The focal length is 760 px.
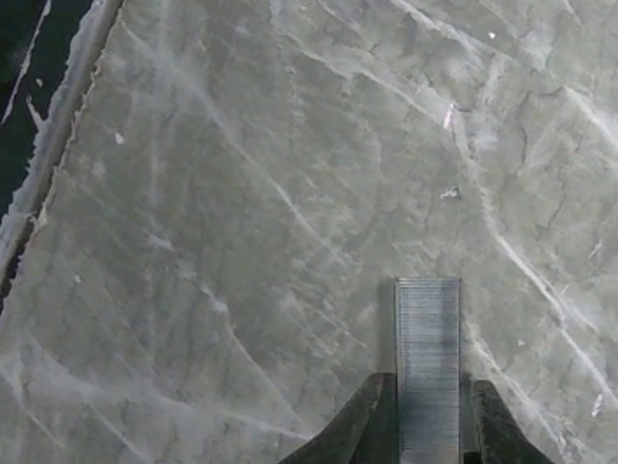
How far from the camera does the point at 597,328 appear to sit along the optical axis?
0.459 ft

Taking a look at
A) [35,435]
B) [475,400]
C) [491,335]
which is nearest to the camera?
[475,400]

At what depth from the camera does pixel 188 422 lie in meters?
0.160

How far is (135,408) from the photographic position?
0.532ft

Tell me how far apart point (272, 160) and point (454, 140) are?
0.114ft

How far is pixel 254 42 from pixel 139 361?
6.7cm

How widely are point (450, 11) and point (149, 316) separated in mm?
83

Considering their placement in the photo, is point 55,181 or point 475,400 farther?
point 55,181

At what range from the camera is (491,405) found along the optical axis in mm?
120

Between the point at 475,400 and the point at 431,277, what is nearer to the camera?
the point at 475,400

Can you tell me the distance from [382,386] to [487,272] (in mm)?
30

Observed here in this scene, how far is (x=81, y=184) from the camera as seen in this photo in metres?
0.159

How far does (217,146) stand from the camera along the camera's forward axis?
6.01 inches

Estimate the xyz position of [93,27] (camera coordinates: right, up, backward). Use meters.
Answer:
(-0.039, 0.037, -0.155)

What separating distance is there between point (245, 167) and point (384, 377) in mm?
48

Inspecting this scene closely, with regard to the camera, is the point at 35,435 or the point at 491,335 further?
the point at 35,435

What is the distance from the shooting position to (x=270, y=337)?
0.507ft

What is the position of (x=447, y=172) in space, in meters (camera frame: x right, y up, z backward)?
(0.026, 0.011, -0.143)

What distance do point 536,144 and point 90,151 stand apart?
0.085m

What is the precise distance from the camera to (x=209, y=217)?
0.507ft

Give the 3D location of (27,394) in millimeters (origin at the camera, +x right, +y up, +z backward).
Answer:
(-56, -34, -167)

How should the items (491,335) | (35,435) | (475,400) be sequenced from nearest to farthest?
(475,400)
(491,335)
(35,435)

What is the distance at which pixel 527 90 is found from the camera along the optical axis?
13.9 centimetres
